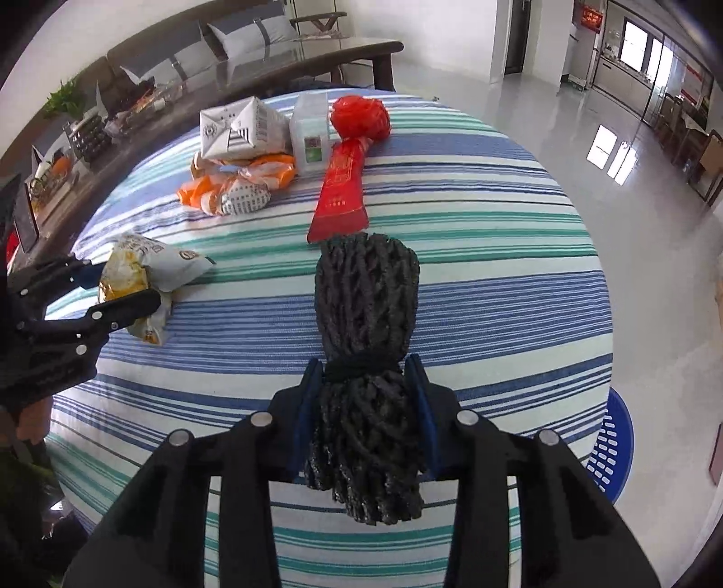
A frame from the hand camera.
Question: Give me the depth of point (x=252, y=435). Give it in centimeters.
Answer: around 6.7 cm

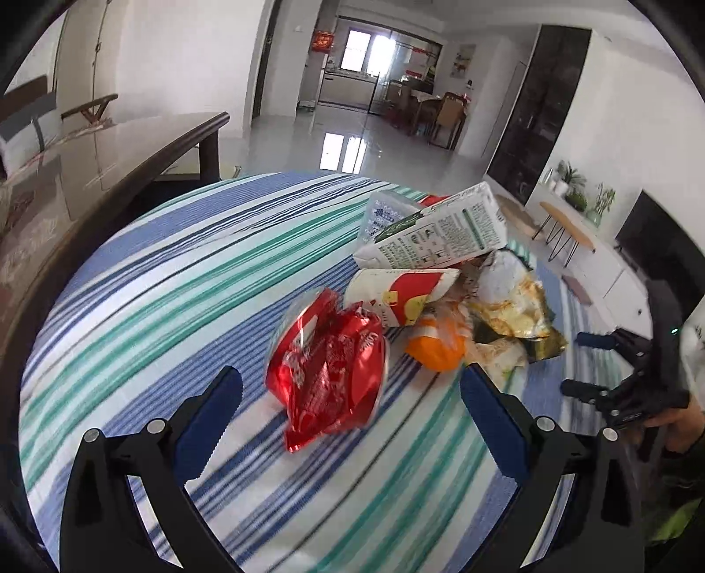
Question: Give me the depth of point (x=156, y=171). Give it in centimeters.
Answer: around 30.9 cm

